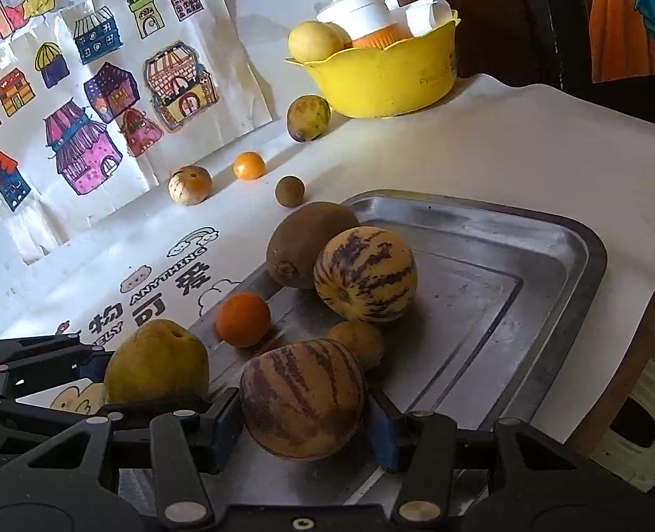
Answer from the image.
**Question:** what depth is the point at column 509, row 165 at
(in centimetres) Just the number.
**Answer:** 29.6

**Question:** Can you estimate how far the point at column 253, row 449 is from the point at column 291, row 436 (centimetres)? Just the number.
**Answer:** 7.0

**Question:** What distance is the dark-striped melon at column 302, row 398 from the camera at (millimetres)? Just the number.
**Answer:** 119

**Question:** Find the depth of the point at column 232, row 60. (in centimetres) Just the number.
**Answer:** 45.4

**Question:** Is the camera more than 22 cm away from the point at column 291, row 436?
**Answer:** Nope.

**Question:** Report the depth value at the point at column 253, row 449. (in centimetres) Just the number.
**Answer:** 17.5

